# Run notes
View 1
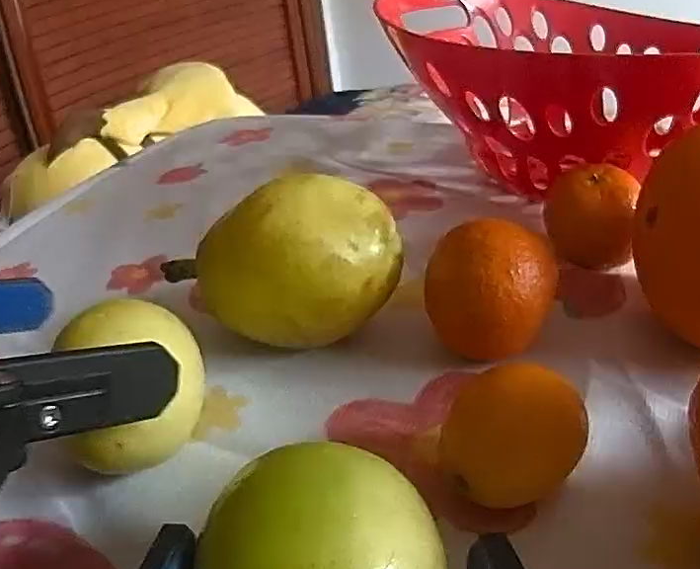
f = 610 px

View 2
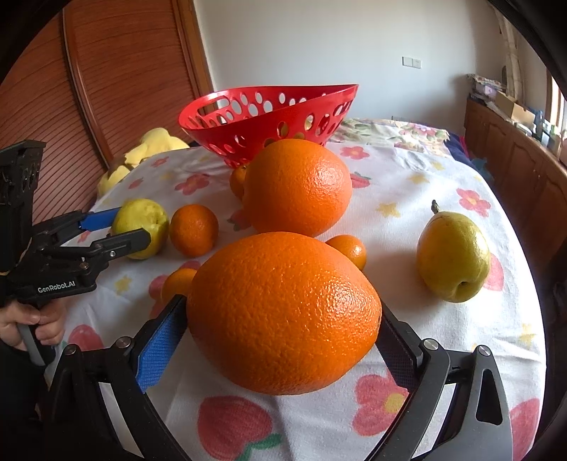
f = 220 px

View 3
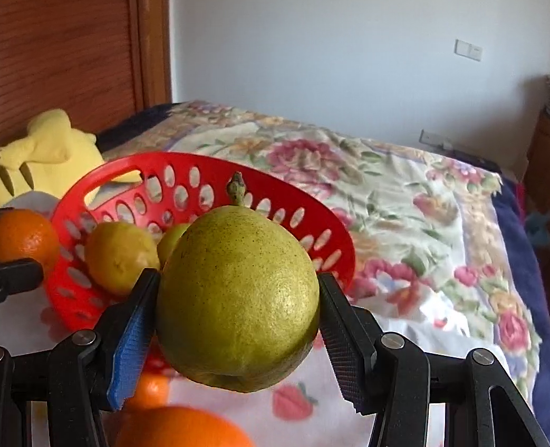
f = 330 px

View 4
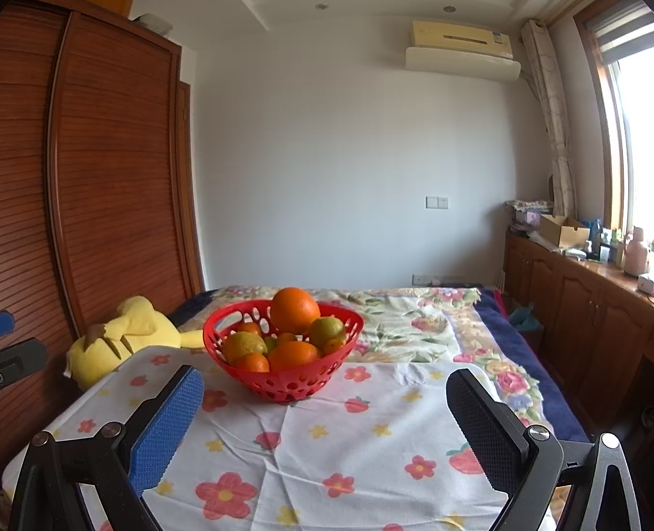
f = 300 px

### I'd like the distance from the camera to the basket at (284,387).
Looking through the camera, the basket at (284,387) is about 34.7 cm away.

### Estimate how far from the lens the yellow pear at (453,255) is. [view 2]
The scene depth at the yellow pear at (453,255) is 9.9 cm.

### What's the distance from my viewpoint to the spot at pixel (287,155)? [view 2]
From the lens, the spot at pixel (287,155) is about 13.8 cm away.

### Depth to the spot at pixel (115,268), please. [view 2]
The spot at pixel (115,268) lies at roughly 19.1 cm from the camera.

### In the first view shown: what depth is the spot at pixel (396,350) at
The image puts the spot at pixel (396,350) at a depth of 20.9 cm.

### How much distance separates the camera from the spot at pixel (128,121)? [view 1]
The distance between the lens and the spot at pixel (128,121) is 69.7 cm.

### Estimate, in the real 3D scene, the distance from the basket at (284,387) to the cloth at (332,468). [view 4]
The straight-line distance between the basket at (284,387) and the cloth at (332,468) is 12.0 cm.

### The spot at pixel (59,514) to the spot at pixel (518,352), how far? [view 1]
The direct distance between the spot at pixel (59,514) and the spot at pixel (518,352) works out to 15.3 cm.

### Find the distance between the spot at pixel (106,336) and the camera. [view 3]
From the lens, the spot at pixel (106,336) is about 7.6 cm away.

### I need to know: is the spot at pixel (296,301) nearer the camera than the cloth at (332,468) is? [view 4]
Nope.

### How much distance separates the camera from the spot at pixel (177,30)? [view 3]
The range from the camera to the spot at pixel (177,30) is 193.1 cm.

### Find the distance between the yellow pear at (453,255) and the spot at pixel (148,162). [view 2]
The yellow pear at (453,255) and the spot at pixel (148,162) sit about 53.7 cm from each other.

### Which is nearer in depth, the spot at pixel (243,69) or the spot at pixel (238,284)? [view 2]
Between the spot at pixel (243,69) and the spot at pixel (238,284), the one closer to the camera is the spot at pixel (238,284).

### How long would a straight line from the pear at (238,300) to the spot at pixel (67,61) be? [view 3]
The distance from the pear at (238,300) to the spot at pixel (67,61) is 106.2 cm.

